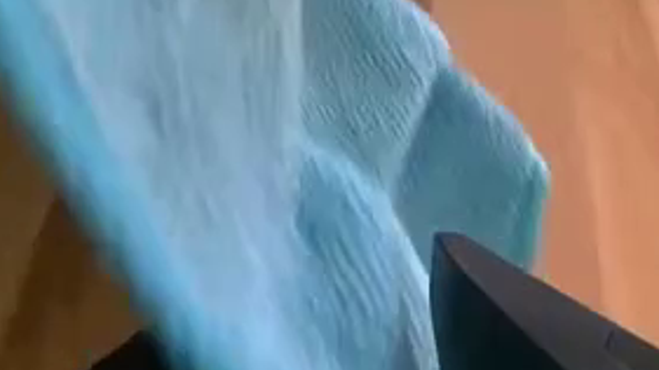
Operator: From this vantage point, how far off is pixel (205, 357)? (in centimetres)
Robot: About 6.9 centimetres.
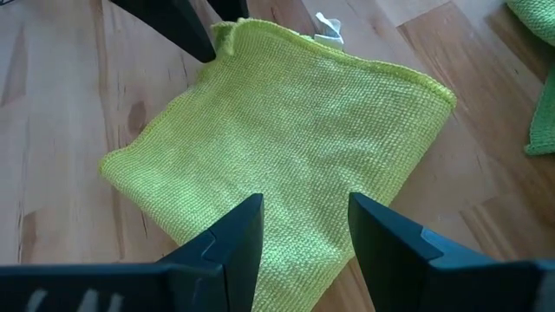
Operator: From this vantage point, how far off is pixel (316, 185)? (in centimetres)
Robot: About 15.4 centimetres.
